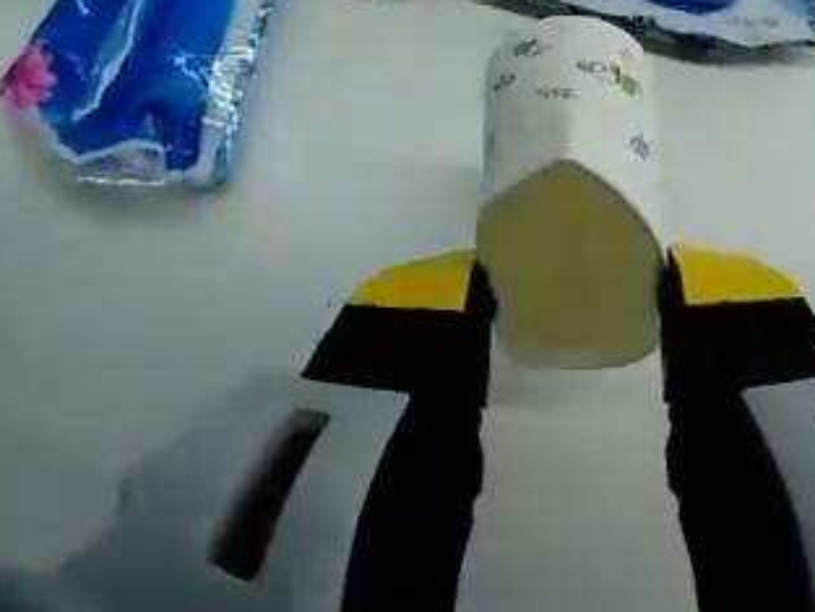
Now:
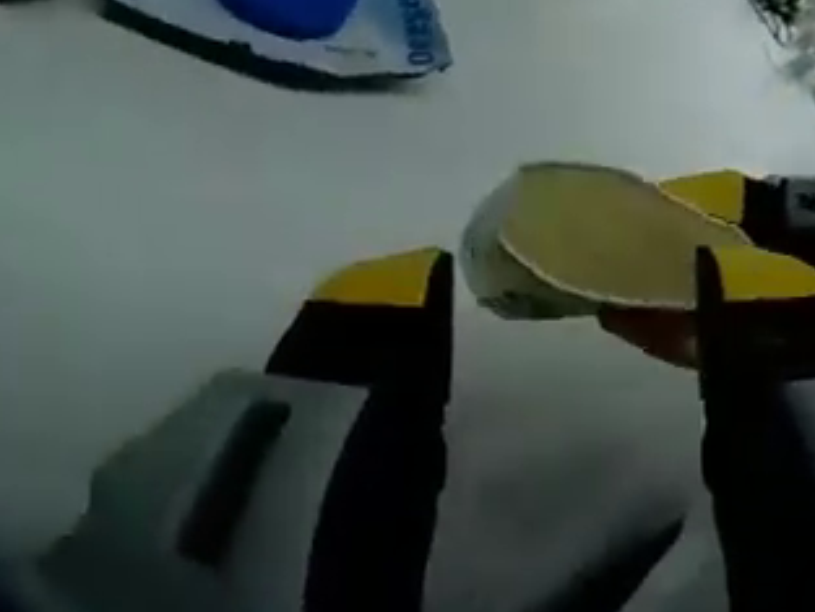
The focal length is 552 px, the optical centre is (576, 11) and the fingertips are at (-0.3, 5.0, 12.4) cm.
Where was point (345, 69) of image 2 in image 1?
[751, 39]
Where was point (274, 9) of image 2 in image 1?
out of view
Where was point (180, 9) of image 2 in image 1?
out of view
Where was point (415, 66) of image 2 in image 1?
out of view
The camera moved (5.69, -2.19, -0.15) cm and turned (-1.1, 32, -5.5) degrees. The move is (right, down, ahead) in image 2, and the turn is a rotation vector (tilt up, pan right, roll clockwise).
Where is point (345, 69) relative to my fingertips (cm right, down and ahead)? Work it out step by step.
In image 1: (751, 39)
Lens distortion: too large to triangulate
Estimated depth ≈ 28.4 cm
Right of the camera ≈ -12.8 cm
Down from the camera ≈ 3.2 cm
Offset = (right, down, depth) − fingertips = (-12.8, 3.2, 28.4) − (-0.3, 5.0, 12.4) = (-12.5, -1.8, 16.0) cm
Between the fingers? no
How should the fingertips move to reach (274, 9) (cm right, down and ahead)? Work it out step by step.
In image 1: out of view, so can't triangulate
Estimated depth ≈ 26.5 cm
Right of the camera ≈ -16.2 cm
Down from the camera ≈ -0.1 cm
Offset = (right, down, depth) − fingertips = (-16.2, -0.1, 26.5) − (-0.3, 5.0, 12.4) = (-15.9, -5.1, 14.1) cm
Between the fingers? no
